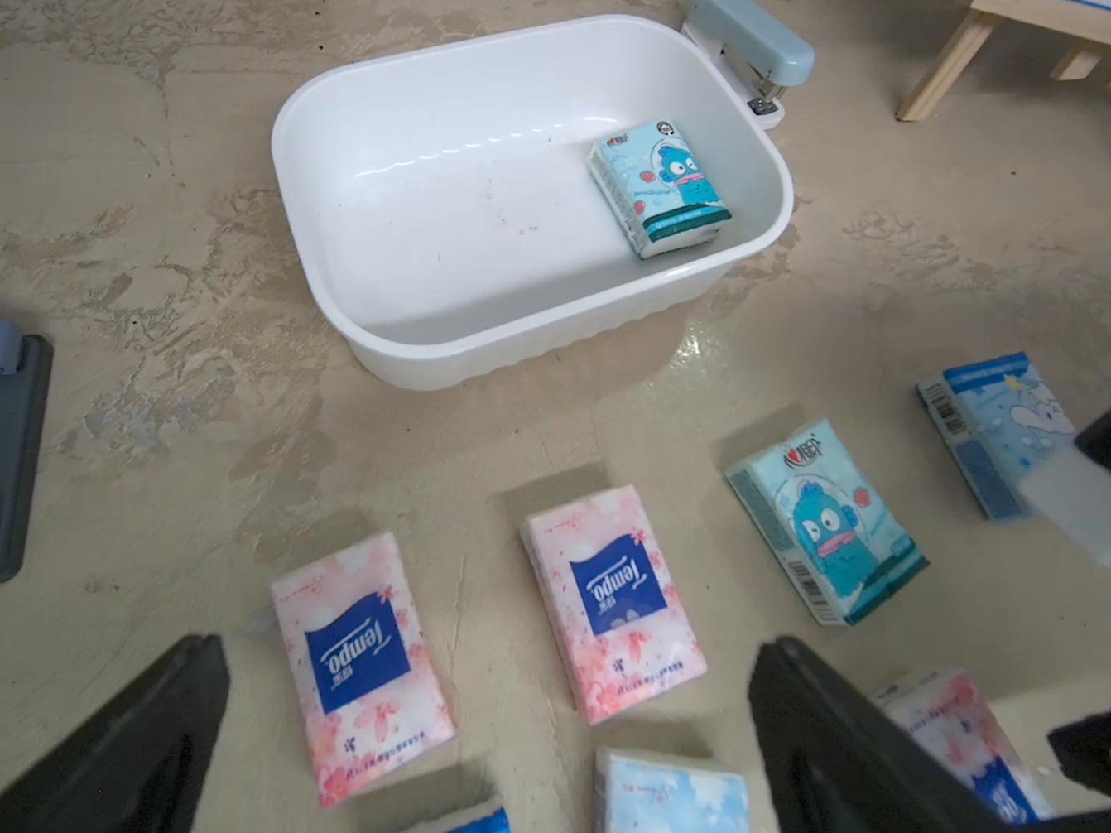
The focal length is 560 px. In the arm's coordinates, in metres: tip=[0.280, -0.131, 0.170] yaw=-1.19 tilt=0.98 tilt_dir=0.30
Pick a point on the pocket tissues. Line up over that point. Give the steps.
Pocket tissues: at (613, 602)
Spot straight below the gripper: (451, 673)
Error right in the image: about 0.062 m
Error up in the image: about 0.023 m
Image right, in the arm's axes = (cos(yaw), sin(yaw)) = (cos(-1.19), sin(-1.19)) = (0.372, -0.928)
Image up, in the arm's axes = (-sin(yaw), cos(yaw)) = (0.928, 0.372)
Move = error right * image right + error up * image up = 0.062 * (0.372, -0.928) + 0.023 * (0.928, 0.372) = (0.044, -0.049) m
New position = tip + move = (0.280, -0.131) + (0.044, -0.049) = (0.324, -0.180) m
Length of the move = sqrt(0.044^2 + (-0.049)^2) = 0.066 m
Lined up to begin with (within 0.02 m)? 0.066 >= 0.02, so no
